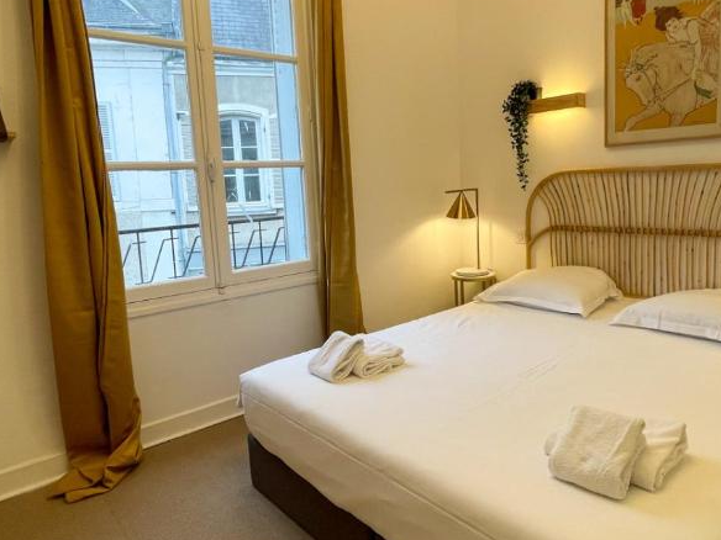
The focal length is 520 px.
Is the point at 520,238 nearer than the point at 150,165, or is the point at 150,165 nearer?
the point at 150,165

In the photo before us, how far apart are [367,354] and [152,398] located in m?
1.26

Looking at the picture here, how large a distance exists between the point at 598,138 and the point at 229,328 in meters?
2.39

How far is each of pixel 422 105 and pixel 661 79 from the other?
4.86 feet

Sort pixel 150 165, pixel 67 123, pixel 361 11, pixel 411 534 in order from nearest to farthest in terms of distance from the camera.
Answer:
1. pixel 411 534
2. pixel 67 123
3. pixel 150 165
4. pixel 361 11

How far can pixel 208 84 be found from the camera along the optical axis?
2.70m

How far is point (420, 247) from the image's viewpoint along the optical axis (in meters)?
3.71

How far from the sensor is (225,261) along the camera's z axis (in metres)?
2.86

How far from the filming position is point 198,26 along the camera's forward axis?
2.65 m

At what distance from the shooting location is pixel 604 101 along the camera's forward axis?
2919 mm

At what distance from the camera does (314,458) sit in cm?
172

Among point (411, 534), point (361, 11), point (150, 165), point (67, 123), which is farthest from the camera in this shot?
point (361, 11)

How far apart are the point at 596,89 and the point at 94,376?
3021mm

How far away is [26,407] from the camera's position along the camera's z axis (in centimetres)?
238

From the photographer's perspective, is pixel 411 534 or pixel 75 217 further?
pixel 75 217

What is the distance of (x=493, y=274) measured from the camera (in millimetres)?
3506

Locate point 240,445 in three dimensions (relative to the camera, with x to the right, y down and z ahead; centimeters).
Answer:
(-59, 87, 267)

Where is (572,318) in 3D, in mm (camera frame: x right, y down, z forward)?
(1092, 244, 2631)

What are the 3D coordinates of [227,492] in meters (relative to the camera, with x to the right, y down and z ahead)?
(-0.55, 0.93, 2.27)

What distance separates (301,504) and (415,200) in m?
2.23

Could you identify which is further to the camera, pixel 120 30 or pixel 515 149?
pixel 515 149

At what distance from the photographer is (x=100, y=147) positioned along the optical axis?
2299mm

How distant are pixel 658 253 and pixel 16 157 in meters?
3.16
